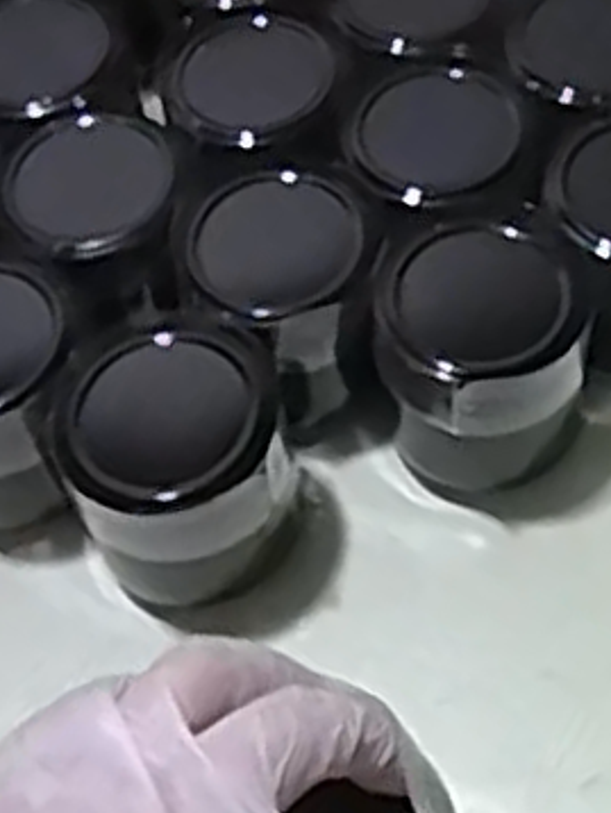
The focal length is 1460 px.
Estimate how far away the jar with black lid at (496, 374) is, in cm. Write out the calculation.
Opposite edges: (478, 218), (478, 496)
True size ≈ 8.9 cm
Size in pixels = 496 - 218 = 278 px
Depth = focal length × true size / size in pixels = 1460 × 8.9 / 278 = 46.7 cm
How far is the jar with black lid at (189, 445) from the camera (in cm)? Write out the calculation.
Opposite edges: (172, 317), (172, 610)
True size ≈ 9.1 cm
Size in pixels = 610 - 317 = 293 px
Depth = focal length × true size / size in pixels = 1460 × 9.1 / 293 = 45.3 cm
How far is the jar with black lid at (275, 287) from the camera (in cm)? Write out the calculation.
Opposite edges: (296, 168), (296, 430)
True size ≈ 8.7 cm
Size in pixels = 430 - 168 = 262 px
Depth = focal length × true size / size in pixels = 1460 × 8.7 / 262 = 48.5 cm
